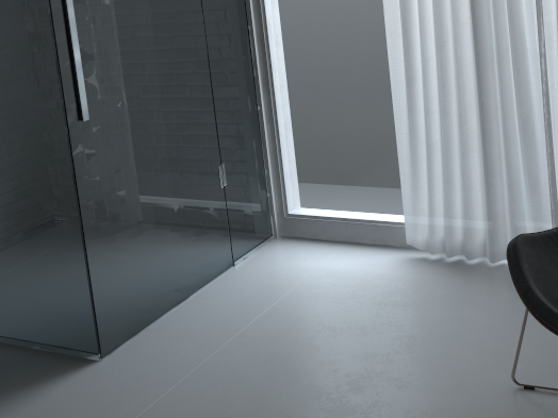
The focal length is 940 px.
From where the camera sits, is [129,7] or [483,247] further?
[483,247]

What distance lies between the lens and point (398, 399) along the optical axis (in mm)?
2890

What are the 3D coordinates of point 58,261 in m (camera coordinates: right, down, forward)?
(-0.76, 0.17, 3.32)

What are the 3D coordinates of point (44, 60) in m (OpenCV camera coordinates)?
(-0.77, -0.49, 3.06)

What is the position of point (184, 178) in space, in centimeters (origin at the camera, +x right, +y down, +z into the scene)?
(-37, -12, 369)

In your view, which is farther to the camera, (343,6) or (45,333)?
(343,6)

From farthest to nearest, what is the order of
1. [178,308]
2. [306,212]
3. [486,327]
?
[306,212] > [178,308] > [486,327]

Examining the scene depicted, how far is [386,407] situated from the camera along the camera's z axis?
2856 mm

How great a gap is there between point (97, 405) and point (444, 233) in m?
1.53

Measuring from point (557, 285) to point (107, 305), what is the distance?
1.53 metres

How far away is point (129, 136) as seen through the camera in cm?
338

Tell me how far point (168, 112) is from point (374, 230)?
3.47ft

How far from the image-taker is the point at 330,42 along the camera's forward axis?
393cm

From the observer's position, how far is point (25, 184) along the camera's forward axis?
3.29m

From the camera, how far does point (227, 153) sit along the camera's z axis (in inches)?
155

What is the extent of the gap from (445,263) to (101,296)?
1.36 m

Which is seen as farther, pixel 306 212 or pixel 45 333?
pixel 306 212

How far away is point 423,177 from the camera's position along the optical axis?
3.80 meters

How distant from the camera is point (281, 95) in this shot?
414cm

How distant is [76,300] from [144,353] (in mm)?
297

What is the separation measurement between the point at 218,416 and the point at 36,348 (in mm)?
909

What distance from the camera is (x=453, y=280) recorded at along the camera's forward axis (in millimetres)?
3648

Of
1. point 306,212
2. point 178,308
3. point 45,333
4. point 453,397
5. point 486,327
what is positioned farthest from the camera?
point 306,212
